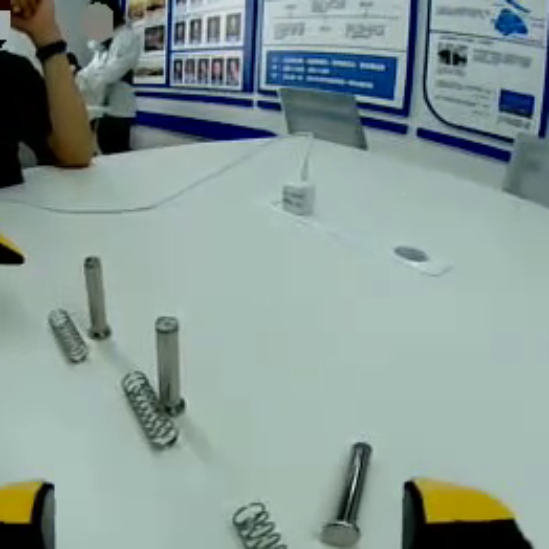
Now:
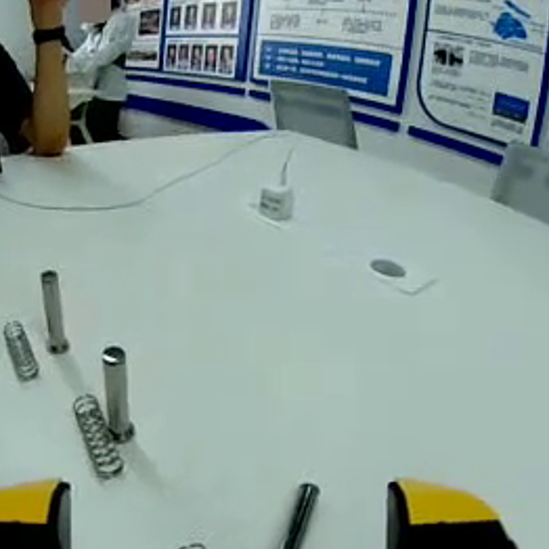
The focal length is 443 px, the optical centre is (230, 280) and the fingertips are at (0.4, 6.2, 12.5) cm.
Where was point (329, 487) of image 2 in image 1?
[378, 447]
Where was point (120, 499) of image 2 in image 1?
[174, 468]
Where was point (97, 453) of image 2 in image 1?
[149, 427]
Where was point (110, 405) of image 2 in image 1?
[161, 380]
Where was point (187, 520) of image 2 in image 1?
[240, 486]
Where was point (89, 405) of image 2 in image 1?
[138, 382]
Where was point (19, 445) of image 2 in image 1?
[66, 426]
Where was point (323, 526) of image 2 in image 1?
[377, 483]
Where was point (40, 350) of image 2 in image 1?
[85, 337]
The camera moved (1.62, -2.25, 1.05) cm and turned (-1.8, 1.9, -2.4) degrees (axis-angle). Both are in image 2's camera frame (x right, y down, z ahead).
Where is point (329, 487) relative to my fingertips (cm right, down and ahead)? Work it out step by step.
In image 1: (378, 447)
Lens distortion: too large to triangulate
Depth ≈ 21.0 cm
Right of the camera ≈ 5.2 cm
Down from the camera ≈ 10.8 cm
Offset = (right, down, depth) - fingertips = (5.2, 10.8, 21.0) - (0.4, 6.2, 12.5) = (4.8, 4.6, 8.5) cm
Between the fingers? no
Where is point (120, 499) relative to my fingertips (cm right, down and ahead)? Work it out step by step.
In image 1: (174, 468)
Lens distortion: too large to triangulate
Depth ≈ 19.3 cm
Right of the camera ≈ -5.4 cm
Down from the camera ≈ 10.7 cm
Offset = (right, down, depth) - fingertips = (-5.4, 10.7, 19.3) - (0.4, 6.2, 12.5) = (-5.8, 4.5, 6.8) cm
Between the fingers? no
